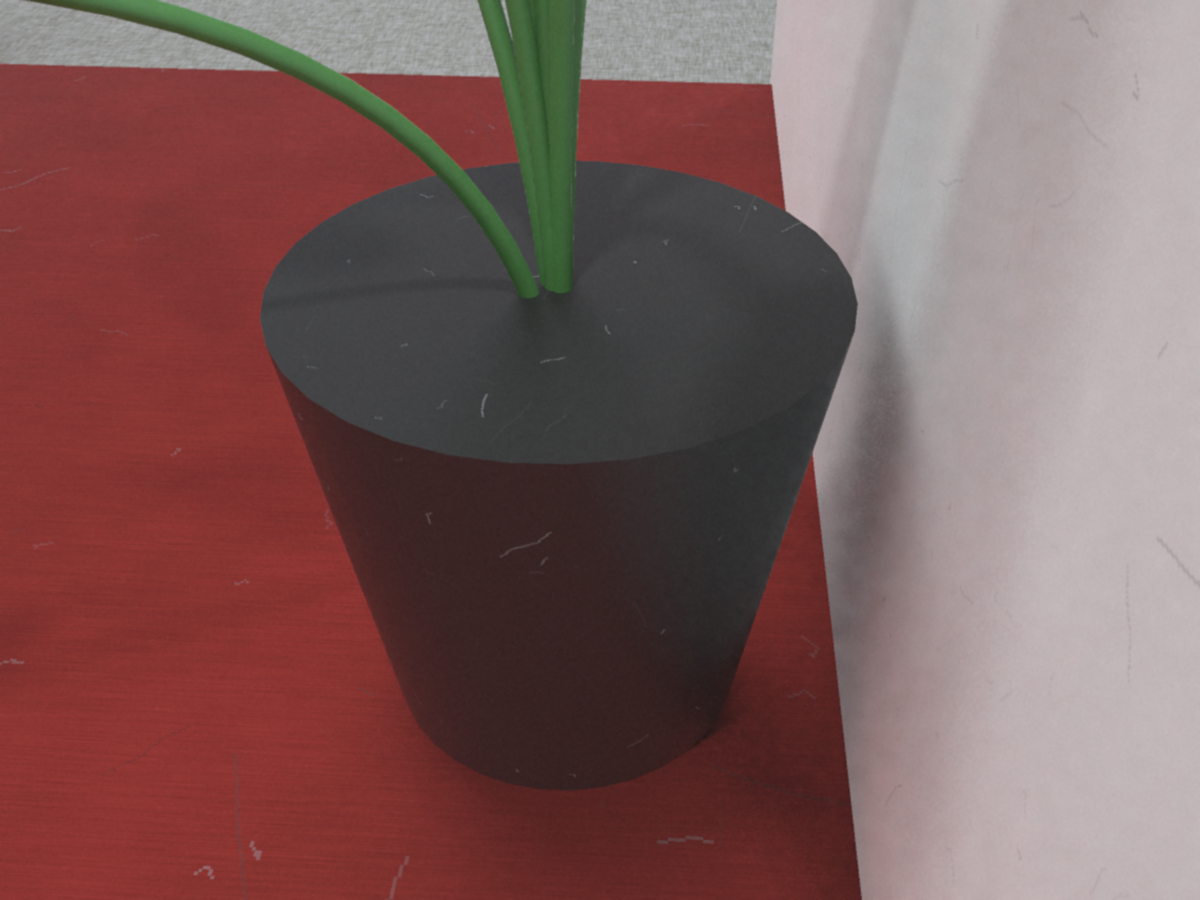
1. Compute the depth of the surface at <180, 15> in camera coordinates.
around 0.192 m
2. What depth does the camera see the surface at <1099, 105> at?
around 0.135 m
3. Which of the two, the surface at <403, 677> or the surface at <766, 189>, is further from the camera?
the surface at <766, 189>
